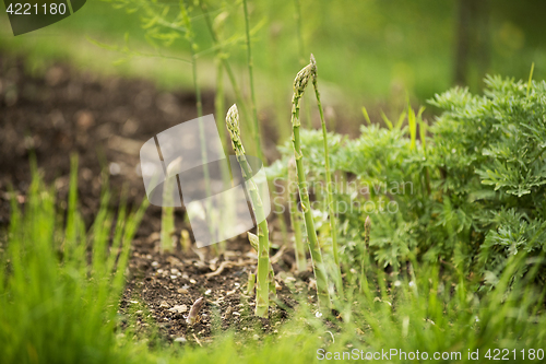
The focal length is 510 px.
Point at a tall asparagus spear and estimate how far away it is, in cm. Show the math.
Pixel: (257, 212)
Edges: (235, 105), (265, 315)
Size in the image = sqrt((265 - 235)^2 + (315 - 105)^2) = 212 px
Real size: about 20.0 cm
Distance from the camera = focal length * real size / size in the image = 510 * 20.0 / 212 = 48.1 cm
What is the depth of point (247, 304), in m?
0.533
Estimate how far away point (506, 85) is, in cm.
55.6
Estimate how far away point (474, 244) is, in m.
0.565
